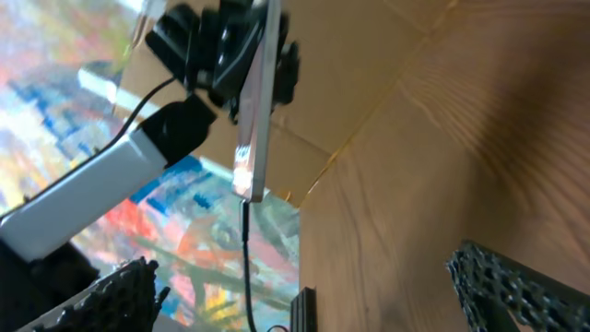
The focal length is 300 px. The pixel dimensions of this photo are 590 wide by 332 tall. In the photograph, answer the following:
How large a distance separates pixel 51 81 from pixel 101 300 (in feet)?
3.41

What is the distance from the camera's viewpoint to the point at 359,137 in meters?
0.77

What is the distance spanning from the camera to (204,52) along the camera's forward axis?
0.27 metres

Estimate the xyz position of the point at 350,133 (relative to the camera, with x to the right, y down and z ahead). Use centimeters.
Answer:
(16.2, -8.6, 82.5)

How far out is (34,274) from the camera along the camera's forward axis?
0.976 ft

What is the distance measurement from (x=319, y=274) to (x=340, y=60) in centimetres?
50.2

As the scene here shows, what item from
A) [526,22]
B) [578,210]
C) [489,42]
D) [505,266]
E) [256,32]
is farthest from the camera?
[489,42]

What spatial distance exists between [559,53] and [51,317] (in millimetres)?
502

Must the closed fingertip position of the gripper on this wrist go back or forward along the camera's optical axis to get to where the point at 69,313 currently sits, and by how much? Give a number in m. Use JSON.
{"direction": "back", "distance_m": 0.032}

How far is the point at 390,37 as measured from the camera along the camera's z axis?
27.71 inches

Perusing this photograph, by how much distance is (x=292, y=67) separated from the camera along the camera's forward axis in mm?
296

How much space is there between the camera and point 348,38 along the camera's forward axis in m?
0.71

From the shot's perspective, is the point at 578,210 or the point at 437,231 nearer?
the point at 578,210

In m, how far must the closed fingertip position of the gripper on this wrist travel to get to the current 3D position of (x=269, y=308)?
1.25

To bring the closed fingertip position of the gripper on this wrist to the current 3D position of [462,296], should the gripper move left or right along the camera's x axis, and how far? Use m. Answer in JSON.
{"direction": "right", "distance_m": 0.048}

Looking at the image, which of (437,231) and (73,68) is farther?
(73,68)

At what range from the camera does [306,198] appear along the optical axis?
2.998 feet

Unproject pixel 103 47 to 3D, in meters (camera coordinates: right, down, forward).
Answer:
(-0.509, -0.316, 0.800)

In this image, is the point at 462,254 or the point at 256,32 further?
the point at 256,32

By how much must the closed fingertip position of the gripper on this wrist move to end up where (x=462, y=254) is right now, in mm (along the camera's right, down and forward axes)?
(50, -9, -9)

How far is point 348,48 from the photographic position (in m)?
0.72

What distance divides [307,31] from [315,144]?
295mm

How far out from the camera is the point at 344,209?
658mm

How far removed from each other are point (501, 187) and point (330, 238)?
37.5 cm

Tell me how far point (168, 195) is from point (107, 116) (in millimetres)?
298

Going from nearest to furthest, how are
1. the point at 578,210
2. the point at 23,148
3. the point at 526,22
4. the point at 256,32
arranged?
the point at 256,32
the point at 578,210
the point at 526,22
the point at 23,148

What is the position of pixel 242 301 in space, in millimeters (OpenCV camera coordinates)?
(-199, 553, 1208)
